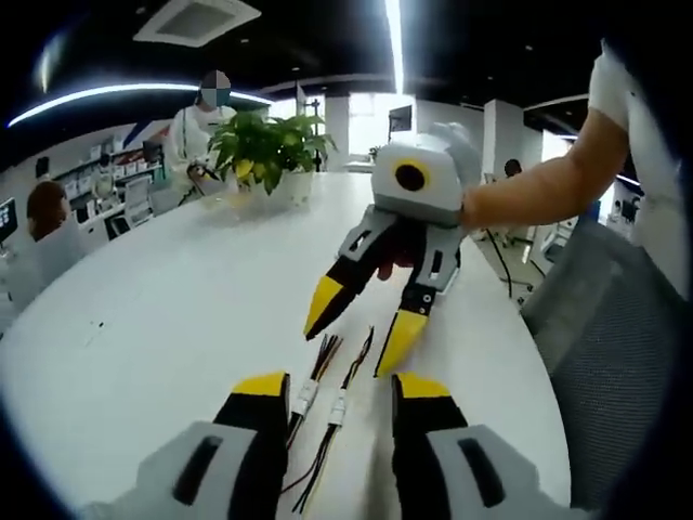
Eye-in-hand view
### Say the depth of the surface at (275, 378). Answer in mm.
98 millimetres

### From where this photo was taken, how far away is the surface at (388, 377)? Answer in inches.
7 inches

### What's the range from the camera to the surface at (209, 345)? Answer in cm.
20 centimetres

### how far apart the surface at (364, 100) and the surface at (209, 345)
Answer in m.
5.91 metres

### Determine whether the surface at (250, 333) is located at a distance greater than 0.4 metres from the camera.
nope

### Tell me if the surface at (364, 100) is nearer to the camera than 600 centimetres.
yep

